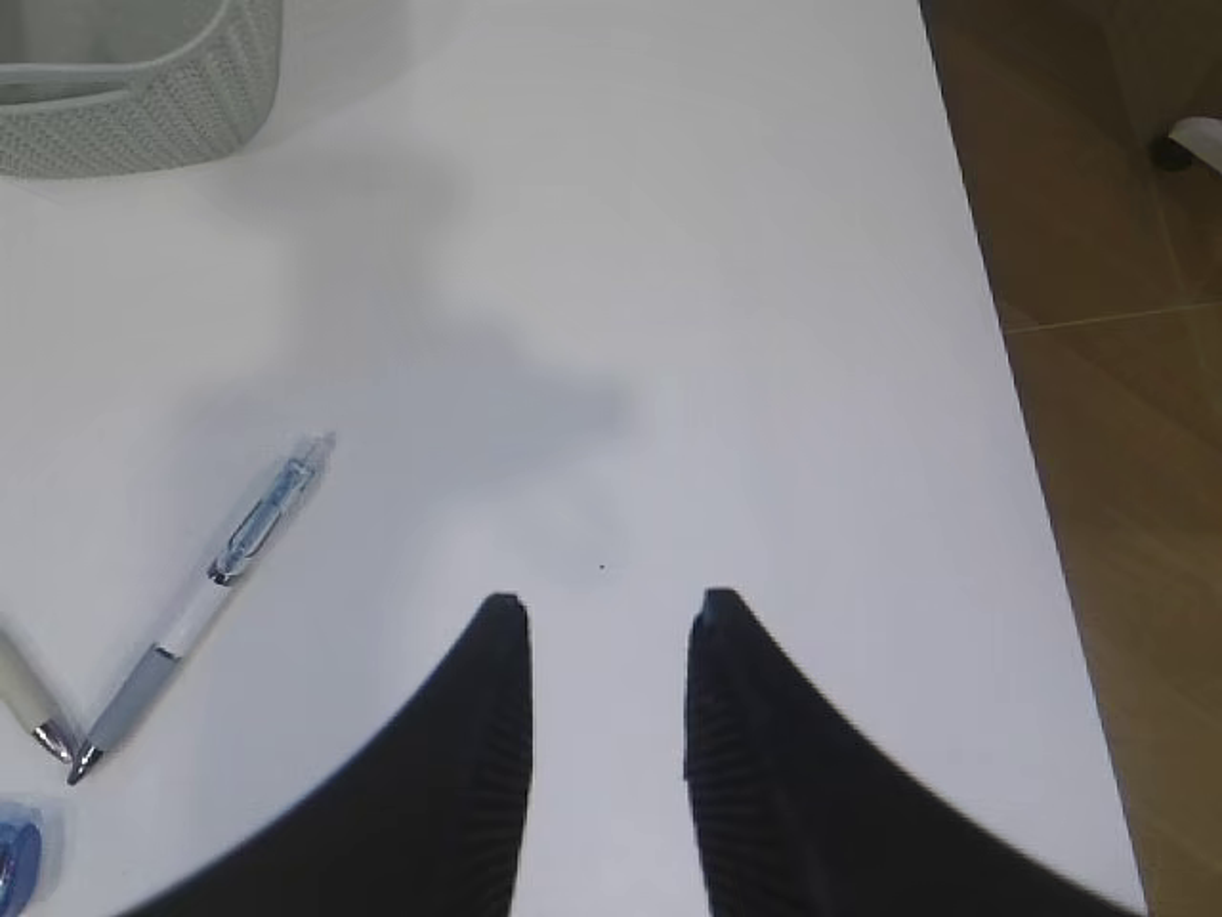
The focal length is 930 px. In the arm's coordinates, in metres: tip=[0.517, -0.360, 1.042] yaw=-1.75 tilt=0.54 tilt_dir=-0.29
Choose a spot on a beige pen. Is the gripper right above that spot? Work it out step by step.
Beige pen: pixel (23, 692)
Spot straight below the gripper: (552, 558)
Gap right in the picture ~ -0.191 m
Gap up in the picture ~ -0.045 m
Picture right, in the arm's axes = (cos(yaw), sin(yaw)) = (cos(-1.75), sin(-1.75)) = (-0.178, -0.984)
Picture up, in the arm's axes = (-sin(yaw), cos(yaw)) = (0.984, -0.178)
Move = gap right * picture right + gap up * picture up = -0.191 * (-0.178, -0.984) + (-0.045) * (0.984, -0.178) = (-0.010, 0.196) m
New position = tip + move = (0.517, -0.360) + (-0.010, 0.196) = (0.507, -0.164) m
Distance to move = sqrt((-0.010)**2 + 0.196**2) = 0.196 m
Lined up (within 0.02 m)? 0.196 >= 0.02, so no
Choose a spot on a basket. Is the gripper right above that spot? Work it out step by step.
Basket: pixel (117, 86)
Spot straight below the gripper: (552, 558)
Gap right in the picture ~ -0.146 m
Gap up in the picture ~ 0.159 m
Picture right, in the arm's axes = (cos(yaw), sin(yaw)) = (cos(-1.75), sin(-1.75)) = (-0.178, -0.984)
Picture up, in the arm's axes = (-sin(yaw), cos(yaw)) = (0.984, -0.178)
Move = gap right * picture right + gap up * picture up = -0.146 * (-0.178, -0.984) + 0.159 * (0.984, -0.178) = (0.182, 0.115) m
New position = tip + move = (0.517, -0.360) + (0.182, 0.115) = (0.699, -0.245) m
Distance to move = sqrt(0.182**2 + 0.115**2) = 0.215 m
Lined up (within 0.02 m)? 0.215 >= 0.02, so no
